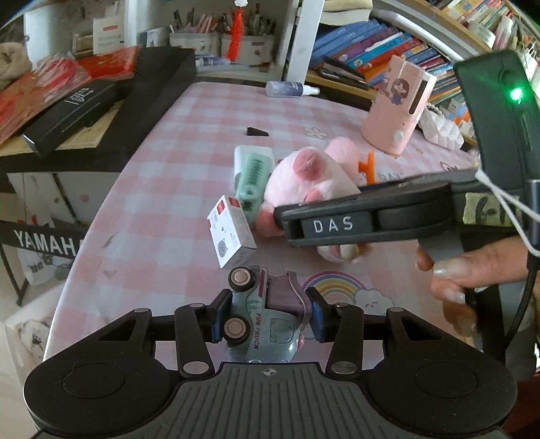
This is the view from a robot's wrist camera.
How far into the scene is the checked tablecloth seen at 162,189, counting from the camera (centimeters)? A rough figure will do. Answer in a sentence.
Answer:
The camera is separated from the checked tablecloth seen at 162,189 by 24 centimeters.
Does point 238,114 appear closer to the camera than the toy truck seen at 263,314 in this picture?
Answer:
No
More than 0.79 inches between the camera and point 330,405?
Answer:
Yes
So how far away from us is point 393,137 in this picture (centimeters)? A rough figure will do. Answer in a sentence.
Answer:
Along the camera's viewing axis, point 393,137 is 36 centimeters out.
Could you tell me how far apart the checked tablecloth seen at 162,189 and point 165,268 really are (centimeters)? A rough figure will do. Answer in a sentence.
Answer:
The checked tablecloth seen at 162,189 and point 165,268 sit about 9 centimeters from each other.
